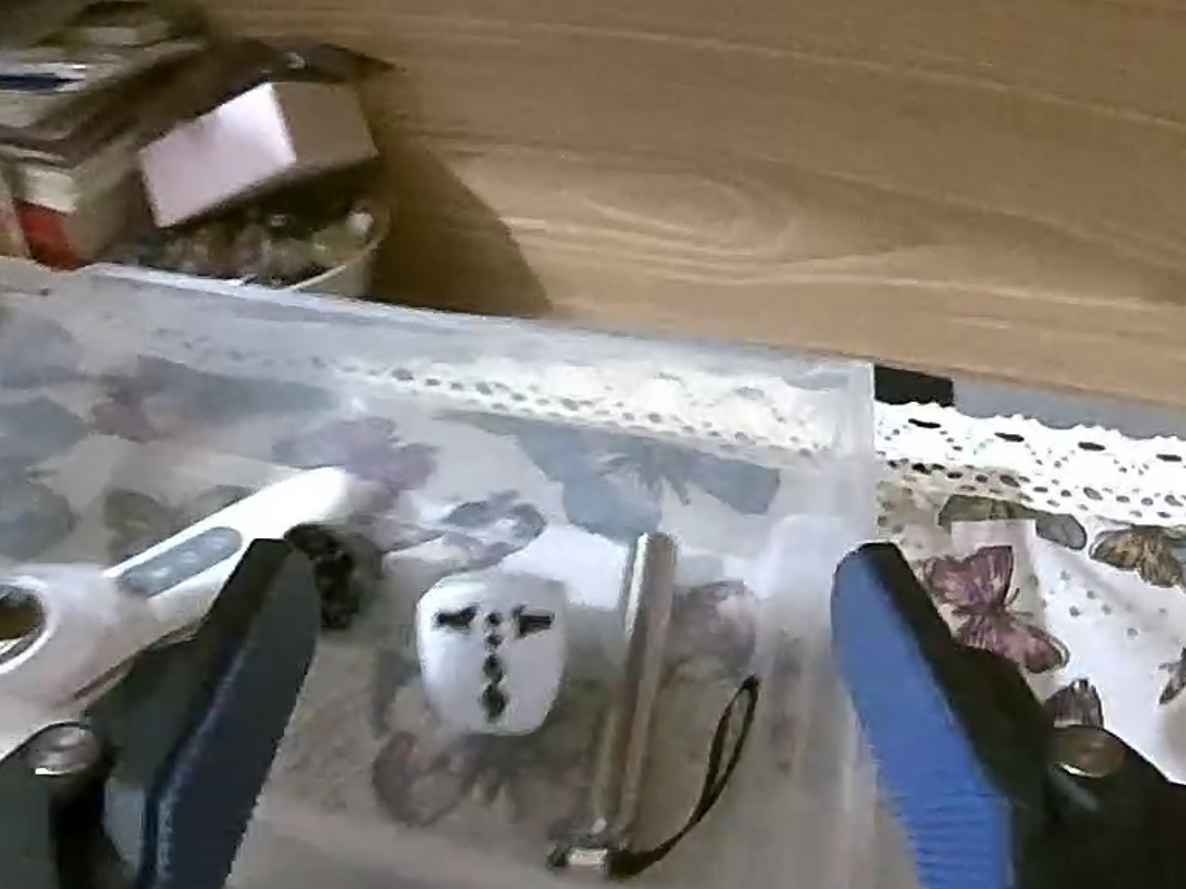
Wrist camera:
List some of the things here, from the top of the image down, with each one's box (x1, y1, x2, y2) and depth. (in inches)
1. small white box: [138, 81, 376, 227], 13.4 in
2. silver metal tube: [551, 531, 677, 878], 8.1 in

